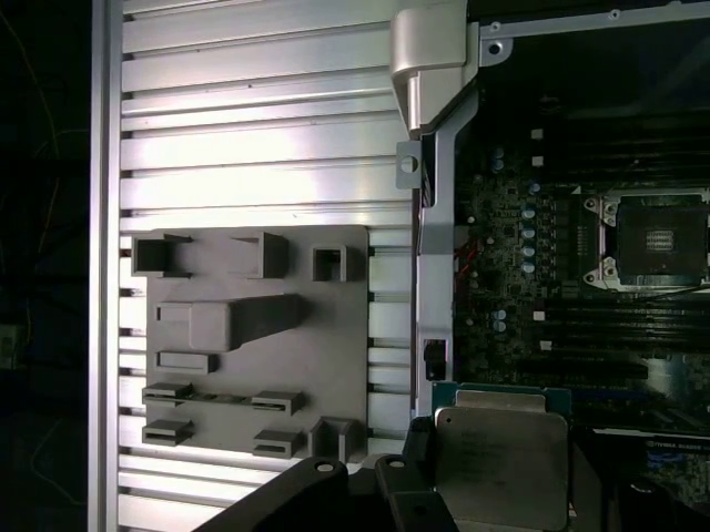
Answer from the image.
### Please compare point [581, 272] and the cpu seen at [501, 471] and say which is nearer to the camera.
cpu seen at [501, 471]

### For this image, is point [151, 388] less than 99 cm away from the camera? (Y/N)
Y

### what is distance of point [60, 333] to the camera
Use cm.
136.4

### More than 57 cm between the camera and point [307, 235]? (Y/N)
N

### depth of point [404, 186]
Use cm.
22.2

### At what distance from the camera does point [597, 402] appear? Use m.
0.306

